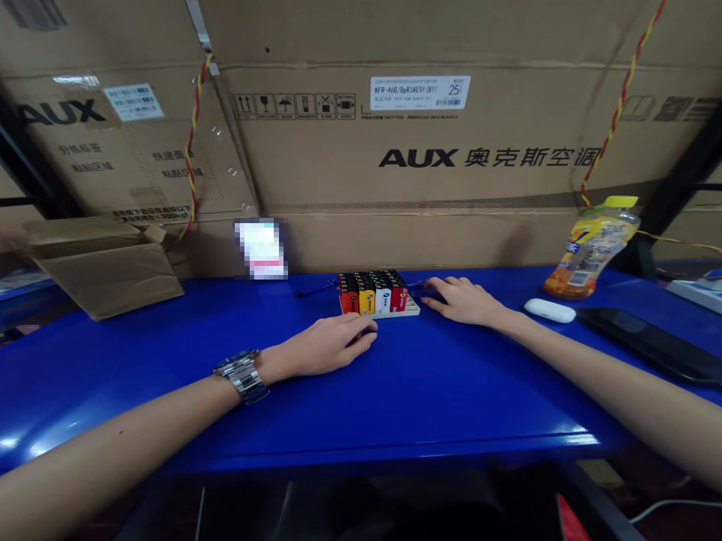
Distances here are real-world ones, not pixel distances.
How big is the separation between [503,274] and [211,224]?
629 mm

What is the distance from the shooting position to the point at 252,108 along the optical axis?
1.142 ft

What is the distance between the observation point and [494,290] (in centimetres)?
45.0

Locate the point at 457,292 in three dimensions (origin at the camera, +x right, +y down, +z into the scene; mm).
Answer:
(140, 43, 348)

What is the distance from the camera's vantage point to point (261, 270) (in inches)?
20.09

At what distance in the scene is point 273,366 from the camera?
23.4 cm

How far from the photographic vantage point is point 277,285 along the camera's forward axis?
1.667 feet

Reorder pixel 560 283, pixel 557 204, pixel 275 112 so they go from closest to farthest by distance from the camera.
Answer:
pixel 275 112
pixel 560 283
pixel 557 204

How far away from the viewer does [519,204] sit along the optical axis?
1.553ft

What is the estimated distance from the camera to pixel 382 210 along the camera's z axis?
46.0cm

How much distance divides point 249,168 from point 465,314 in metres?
0.470

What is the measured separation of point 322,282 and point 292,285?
6.6 cm

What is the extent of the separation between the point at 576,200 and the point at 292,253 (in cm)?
59.7

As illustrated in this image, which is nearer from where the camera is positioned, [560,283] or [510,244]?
[560,283]

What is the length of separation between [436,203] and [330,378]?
42.8 cm

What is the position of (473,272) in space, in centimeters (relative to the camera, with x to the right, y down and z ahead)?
(25.5, 0.7, 54.2)

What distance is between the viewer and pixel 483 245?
52.5 centimetres

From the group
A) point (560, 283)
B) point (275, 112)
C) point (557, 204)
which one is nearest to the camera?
point (275, 112)

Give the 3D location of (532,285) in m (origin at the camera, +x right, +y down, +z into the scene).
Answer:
(0.337, 0.040, 0.473)

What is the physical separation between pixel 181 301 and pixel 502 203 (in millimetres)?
668

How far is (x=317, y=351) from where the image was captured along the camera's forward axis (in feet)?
0.816

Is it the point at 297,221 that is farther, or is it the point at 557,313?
the point at 297,221
